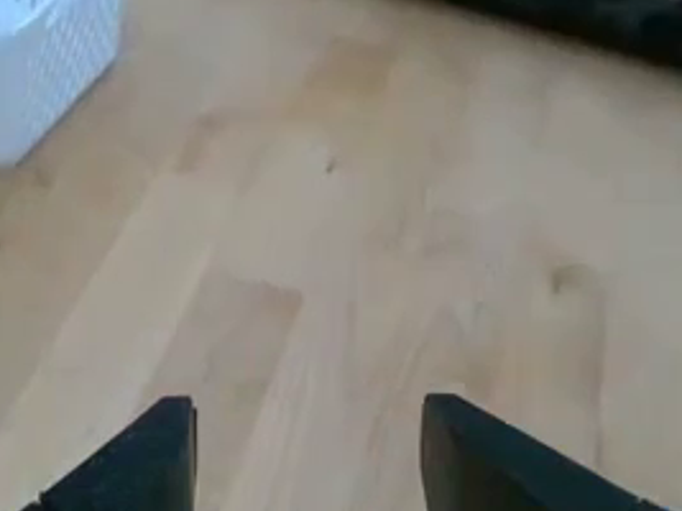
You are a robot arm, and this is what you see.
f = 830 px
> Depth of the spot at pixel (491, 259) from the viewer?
43.0 centimetres
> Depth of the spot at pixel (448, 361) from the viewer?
38.1 centimetres
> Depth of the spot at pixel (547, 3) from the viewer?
57.5 centimetres
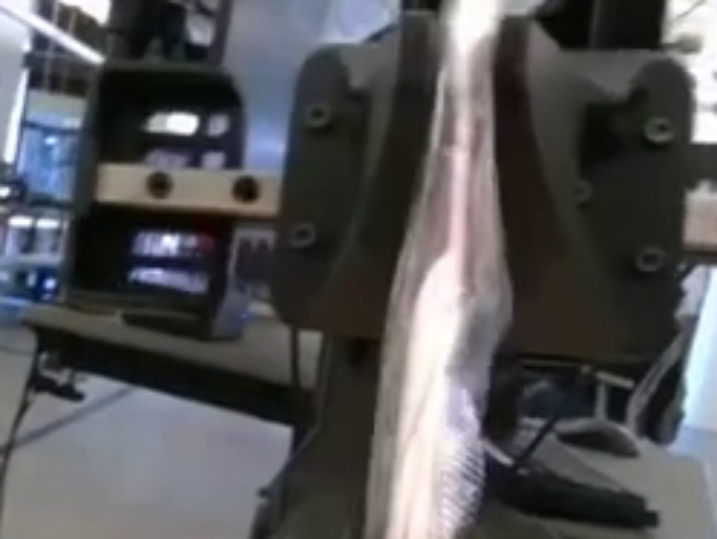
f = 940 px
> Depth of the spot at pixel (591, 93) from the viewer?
17.3 centimetres
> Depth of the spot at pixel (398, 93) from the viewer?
12.9 centimetres
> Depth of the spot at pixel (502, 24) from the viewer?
12.7 centimetres
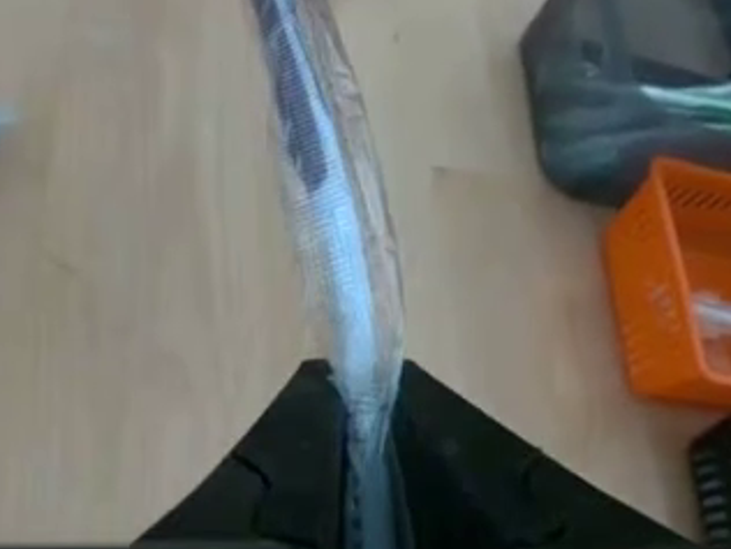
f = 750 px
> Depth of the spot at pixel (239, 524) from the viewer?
6.0 centimetres
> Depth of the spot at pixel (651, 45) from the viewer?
47.4 centimetres
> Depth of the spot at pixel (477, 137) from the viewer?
41.2 centimetres
